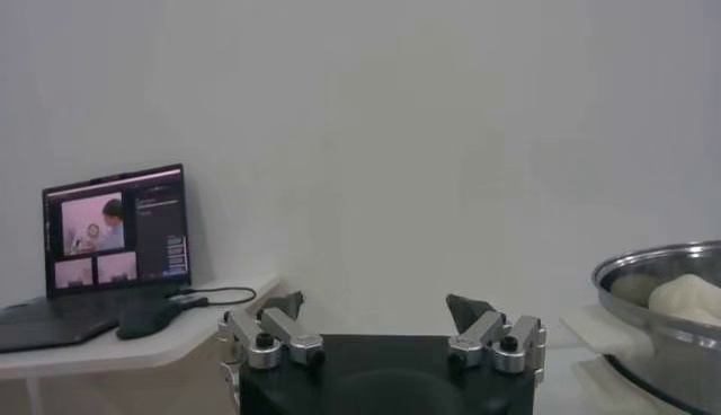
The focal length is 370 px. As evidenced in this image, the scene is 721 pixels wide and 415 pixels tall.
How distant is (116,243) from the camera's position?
78.0cm

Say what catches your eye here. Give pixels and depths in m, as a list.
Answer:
- baozi (690,296): 0.401 m
- laptop (114,230): 0.783 m

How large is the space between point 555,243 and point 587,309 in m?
0.322

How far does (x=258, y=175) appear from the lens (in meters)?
0.766

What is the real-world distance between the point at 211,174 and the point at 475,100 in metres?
0.554

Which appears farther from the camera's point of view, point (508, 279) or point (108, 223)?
point (108, 223)

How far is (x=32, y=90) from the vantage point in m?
0.839

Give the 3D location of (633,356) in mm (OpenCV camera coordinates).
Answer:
(233, 126, 314)

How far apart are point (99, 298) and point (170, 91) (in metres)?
0.443

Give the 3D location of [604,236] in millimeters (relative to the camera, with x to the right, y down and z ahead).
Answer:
(435, 48, 660)

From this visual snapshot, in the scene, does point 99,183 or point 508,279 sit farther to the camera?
point 99,183

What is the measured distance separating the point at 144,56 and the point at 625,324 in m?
0.947

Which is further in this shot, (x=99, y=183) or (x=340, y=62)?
(x=99, y=183)

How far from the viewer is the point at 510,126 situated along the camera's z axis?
0.677 m

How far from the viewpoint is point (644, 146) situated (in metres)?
0.640

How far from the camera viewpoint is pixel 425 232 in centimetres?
71.5

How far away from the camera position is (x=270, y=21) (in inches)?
29.17

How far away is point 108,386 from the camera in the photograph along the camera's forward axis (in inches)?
34.27
